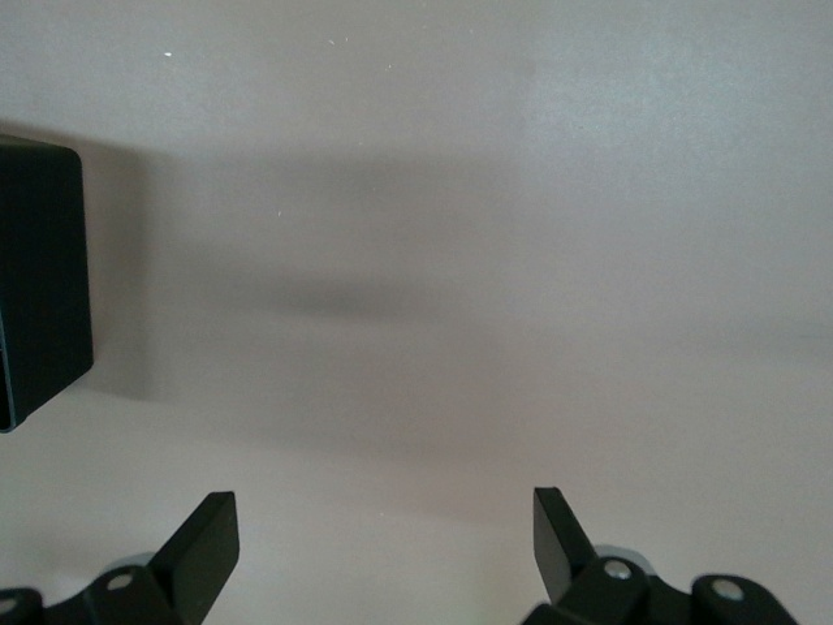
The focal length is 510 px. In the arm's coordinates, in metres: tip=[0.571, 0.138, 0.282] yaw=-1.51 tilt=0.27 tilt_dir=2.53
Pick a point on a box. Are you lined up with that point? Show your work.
Box: pixel (39, 288)
Spot straight below the gripper: (459, 279)
Gap right in the picture ≈ -0.345 m
Gap up in the picture ≈ 0.000 m
Picture right, in the arm's axes = (cos(yaw), sin(yaw)) = (cos(-1.51), sin(-1.51)) = (0.061, -0.998)
Picture up, in the arm's axes = (-sin(yaw), cos(yaw)) = (0.998, 0.061)
Move = gap right * picture right + gap up * picture up = -0.345 * (0.061, -0.998) + 0.000 * (0.998, 0.061) = (-0.021, 0.344) m
Goal = tip + move = (0.571, 0.138) + (-0.021, 0.344) = (0.550, 0.482) m
Length of the move = sqrt((-0.021)^2 + 0.344^2) = 0.345 m
Lined up (within 0.02 m)? 0.345 >= 0.02, so no
